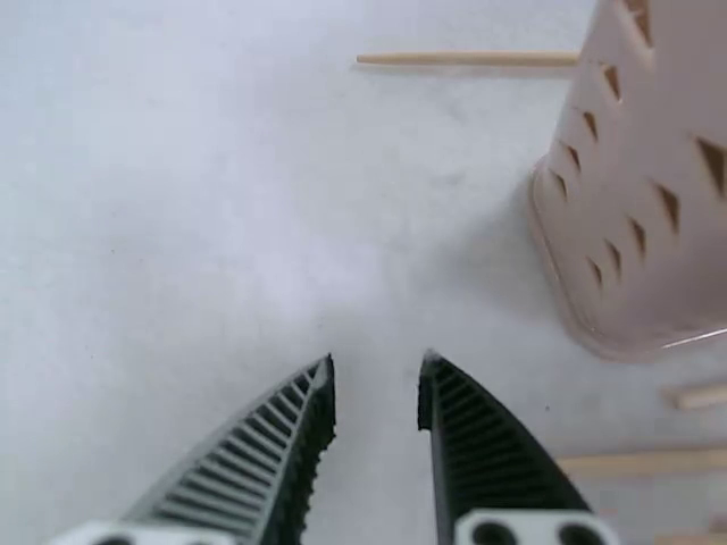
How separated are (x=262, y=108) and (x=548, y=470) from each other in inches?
6.58

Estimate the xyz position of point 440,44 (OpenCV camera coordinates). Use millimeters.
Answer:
(34, -86, 201)

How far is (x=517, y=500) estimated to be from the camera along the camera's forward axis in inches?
3.02

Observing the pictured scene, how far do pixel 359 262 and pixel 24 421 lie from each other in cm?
13.3

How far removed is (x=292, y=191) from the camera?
194mm

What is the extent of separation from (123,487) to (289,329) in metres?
0.078

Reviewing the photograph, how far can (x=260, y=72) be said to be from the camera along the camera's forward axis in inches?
8.18

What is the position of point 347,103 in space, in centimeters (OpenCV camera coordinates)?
(-0.2, -6.2, 19.9)

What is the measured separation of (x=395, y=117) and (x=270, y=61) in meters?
0.057

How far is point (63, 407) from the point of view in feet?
0.612

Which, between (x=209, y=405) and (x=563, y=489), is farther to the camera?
(x=209, y=405)

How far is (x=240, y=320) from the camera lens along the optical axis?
185 mm

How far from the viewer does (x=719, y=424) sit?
160mm

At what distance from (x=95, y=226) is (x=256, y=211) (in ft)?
0.209

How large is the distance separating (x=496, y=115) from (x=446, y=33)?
0.040m

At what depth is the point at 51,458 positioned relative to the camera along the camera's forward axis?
0.182 meters

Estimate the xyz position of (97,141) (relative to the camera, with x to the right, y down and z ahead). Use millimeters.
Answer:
(-103, -51, 210)

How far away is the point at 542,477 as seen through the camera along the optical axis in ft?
0.264

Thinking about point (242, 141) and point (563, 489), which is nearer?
point (563, 489)

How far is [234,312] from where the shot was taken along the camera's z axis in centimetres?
18.6

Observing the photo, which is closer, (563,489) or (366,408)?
(563,489)
